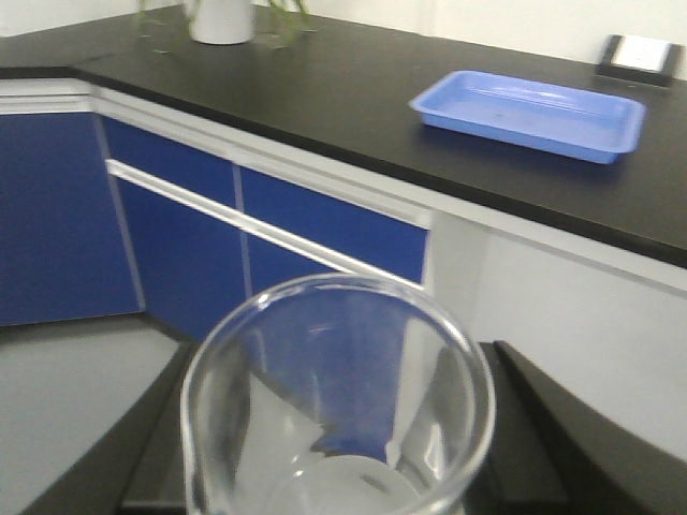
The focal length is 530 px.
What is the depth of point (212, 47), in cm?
122.9
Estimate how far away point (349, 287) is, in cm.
11.4
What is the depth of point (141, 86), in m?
0.995
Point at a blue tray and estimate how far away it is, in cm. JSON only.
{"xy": [578, 123], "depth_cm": 88.1}
